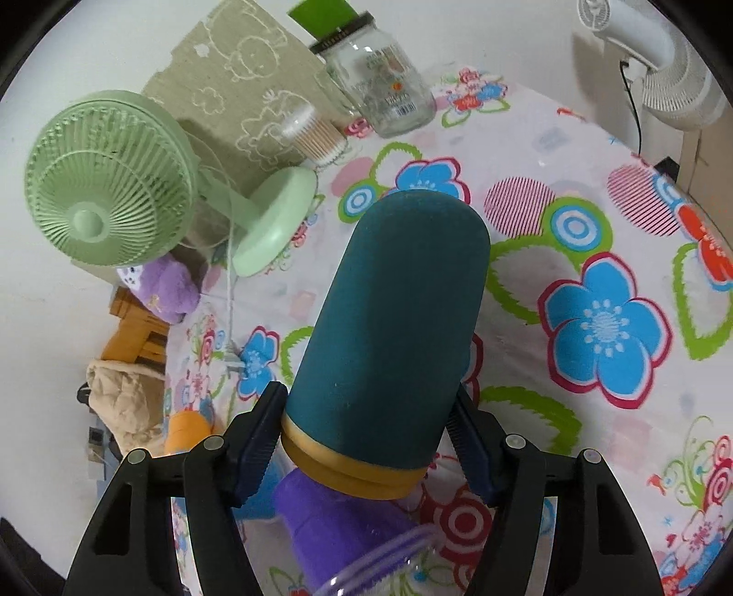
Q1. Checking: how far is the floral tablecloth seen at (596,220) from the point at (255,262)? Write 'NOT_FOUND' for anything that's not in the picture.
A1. 34.4 centimeters

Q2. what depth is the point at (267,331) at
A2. 27.3 centimeters

